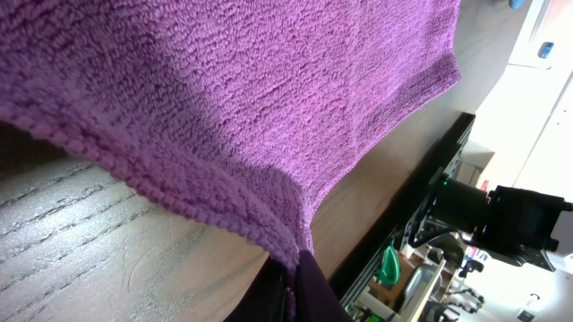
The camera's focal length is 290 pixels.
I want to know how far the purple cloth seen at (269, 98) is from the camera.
12.4 centimetres

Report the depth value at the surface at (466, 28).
33.5 centimetres

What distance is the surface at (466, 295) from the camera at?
391.8 centimetres

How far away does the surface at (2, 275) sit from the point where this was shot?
8.0 centimetres

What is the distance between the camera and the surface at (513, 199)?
34.6 centimetres

